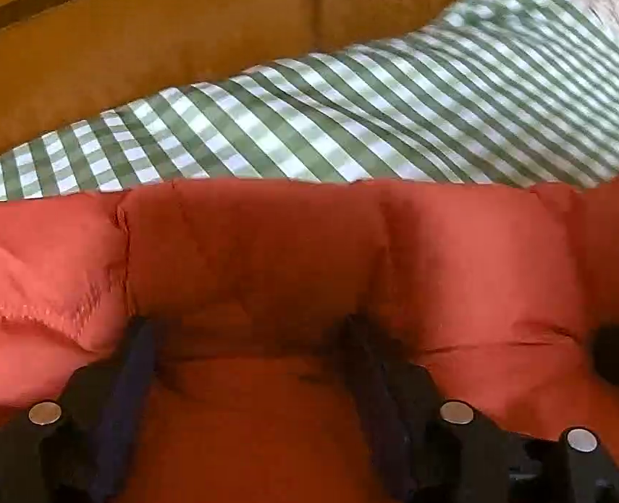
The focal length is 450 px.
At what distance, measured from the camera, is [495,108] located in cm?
38.4

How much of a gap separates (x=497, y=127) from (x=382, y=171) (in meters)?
0.146

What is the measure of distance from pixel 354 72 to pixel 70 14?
26.4 cm

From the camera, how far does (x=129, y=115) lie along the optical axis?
367 millimetres

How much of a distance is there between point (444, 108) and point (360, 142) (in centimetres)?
11.3

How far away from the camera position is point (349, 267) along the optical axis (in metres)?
0.127

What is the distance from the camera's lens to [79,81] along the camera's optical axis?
33.7 centimetres

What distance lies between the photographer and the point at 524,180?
319mm

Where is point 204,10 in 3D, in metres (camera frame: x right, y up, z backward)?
(-0.092, 0.222, -0.360)

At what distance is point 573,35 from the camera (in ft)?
1.591

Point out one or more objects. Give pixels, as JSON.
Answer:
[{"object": "puffy orange-red quilted garment", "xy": [253, 257]}]

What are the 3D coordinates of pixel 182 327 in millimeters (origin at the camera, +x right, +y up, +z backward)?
(-36, -22, -123)

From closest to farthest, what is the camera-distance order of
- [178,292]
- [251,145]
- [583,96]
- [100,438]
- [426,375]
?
1. [100,438]
2. [426,375]
3. [178,292]
4. [251,145]
5. [583,96]

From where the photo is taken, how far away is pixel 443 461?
0.244ft

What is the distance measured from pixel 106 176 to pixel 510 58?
0.454m

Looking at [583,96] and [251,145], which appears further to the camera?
[583,96]

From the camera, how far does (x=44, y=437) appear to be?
0.064 metres
